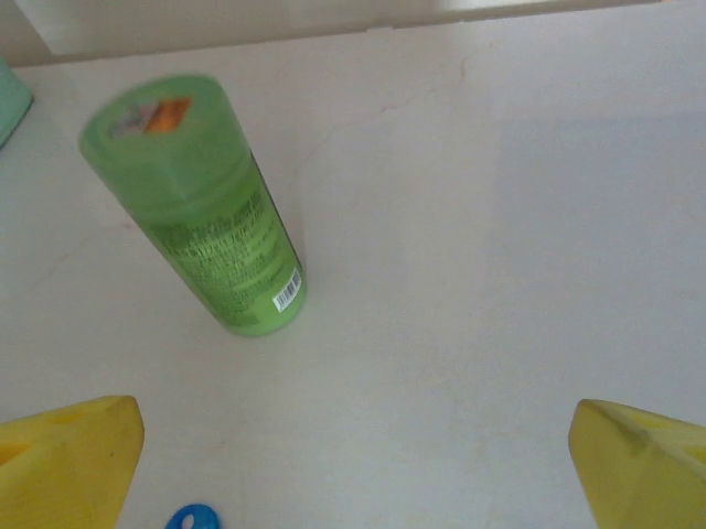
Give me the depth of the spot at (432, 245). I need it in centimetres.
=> About 22.3 cm
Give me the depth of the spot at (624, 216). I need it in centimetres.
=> About 21.2 cm
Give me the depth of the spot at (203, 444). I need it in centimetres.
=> About 18.0 cm
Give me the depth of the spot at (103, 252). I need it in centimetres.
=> About 26.4 cm
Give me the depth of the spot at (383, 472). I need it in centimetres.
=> About 16.1 cm
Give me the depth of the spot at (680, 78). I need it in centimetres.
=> About 26.7 cm
